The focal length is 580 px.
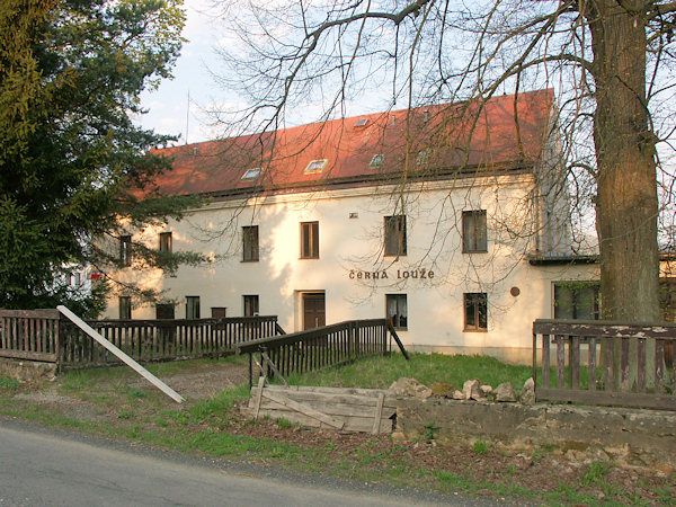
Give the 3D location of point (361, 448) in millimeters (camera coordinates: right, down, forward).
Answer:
(269, 2276, 6750)

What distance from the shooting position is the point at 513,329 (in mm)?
19625

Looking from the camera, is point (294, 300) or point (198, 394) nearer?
point (198, 394)

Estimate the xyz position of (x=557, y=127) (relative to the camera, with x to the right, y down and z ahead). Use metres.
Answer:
(2.92, -1.68, 7.73)

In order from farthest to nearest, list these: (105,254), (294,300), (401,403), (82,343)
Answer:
(294,300) → (105,254) → (82,343) → (401,403)

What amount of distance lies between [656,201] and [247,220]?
18815 mm

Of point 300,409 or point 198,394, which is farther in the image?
point 198,394

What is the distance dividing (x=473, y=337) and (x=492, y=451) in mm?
14203

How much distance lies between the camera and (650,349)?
293 inches

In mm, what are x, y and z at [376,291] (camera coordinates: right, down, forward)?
(1465, 1422, 21844)

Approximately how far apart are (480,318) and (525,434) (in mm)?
14407

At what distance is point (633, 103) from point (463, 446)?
5.11 metres

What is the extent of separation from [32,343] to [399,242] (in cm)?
748

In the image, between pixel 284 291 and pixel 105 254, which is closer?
pixel 105 254

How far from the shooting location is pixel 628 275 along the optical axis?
7.88 meters

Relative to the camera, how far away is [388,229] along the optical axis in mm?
8414

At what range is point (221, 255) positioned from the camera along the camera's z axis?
77.6 feet

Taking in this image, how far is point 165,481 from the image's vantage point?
18.8 ft

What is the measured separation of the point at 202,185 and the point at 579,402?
22.6m

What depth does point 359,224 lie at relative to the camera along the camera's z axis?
2244 centimetres

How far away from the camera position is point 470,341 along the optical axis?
66.6 feet

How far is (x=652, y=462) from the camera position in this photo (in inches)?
226

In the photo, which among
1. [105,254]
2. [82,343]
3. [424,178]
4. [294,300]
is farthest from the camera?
[294,300]
